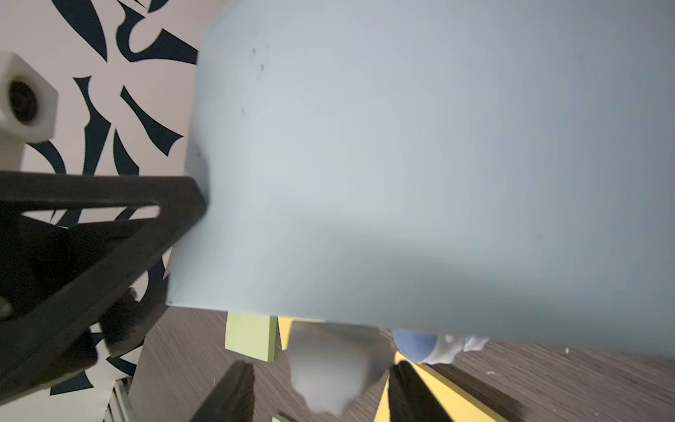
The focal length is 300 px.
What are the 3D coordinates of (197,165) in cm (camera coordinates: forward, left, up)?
(12.1, 5.8, 1.8)

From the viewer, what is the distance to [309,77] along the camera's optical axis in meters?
0.084

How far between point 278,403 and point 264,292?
265 millimetres

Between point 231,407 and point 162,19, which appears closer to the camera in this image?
point 231,407

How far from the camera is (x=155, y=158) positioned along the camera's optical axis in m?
0.509

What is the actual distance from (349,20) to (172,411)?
20.08 inches

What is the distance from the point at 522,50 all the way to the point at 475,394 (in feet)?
0.659

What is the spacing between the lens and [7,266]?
87 mm

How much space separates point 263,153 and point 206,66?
0.070m

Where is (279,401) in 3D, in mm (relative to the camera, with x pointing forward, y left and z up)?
(293, 57, -173)

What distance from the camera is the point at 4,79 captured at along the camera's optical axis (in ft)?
0.391

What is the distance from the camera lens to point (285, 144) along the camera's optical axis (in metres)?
0.086

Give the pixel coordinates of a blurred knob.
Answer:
(325, 391)

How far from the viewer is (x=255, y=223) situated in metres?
0.088

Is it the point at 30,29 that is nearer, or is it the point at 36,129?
the point at 36,129

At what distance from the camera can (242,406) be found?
70 mm

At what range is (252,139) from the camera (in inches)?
3.82

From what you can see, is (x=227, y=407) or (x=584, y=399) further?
(x=584, y=399)
